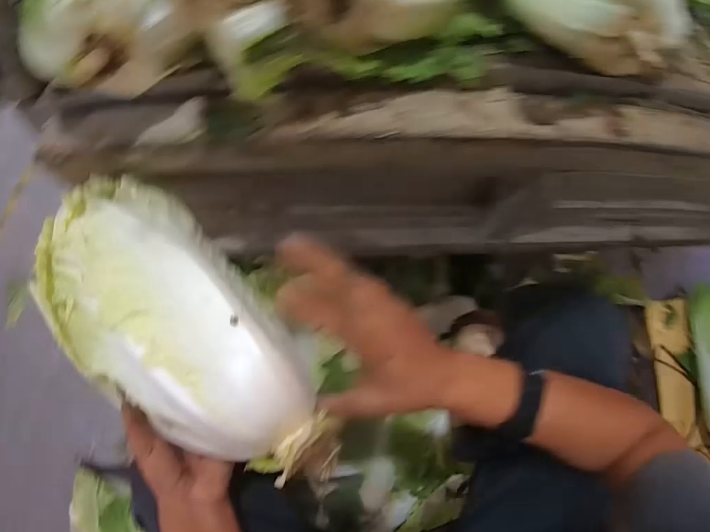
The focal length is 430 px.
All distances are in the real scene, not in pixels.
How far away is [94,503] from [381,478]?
1.898 feet

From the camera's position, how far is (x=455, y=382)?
12.22 inches

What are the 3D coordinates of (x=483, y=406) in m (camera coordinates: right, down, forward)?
(0.099, 0.111, 0.309)

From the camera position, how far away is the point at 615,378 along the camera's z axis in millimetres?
1079

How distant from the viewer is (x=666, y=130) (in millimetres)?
306

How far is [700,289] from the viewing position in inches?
20.81

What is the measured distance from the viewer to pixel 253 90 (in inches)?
10.56

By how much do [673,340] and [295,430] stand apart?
0.587 m

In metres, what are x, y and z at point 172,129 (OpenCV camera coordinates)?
(-0.148, -0.108, 0.311)

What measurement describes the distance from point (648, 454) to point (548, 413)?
0.101 m

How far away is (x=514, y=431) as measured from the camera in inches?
12.25

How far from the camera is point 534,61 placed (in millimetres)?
306

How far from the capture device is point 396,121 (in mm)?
308

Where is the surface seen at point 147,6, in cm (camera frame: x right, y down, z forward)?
(-14.8, -17.9, 23.3)

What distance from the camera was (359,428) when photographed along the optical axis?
2.460ft

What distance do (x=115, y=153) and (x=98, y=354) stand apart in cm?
17.2

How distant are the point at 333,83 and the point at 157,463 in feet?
1.075

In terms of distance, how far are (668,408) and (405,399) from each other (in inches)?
19.17
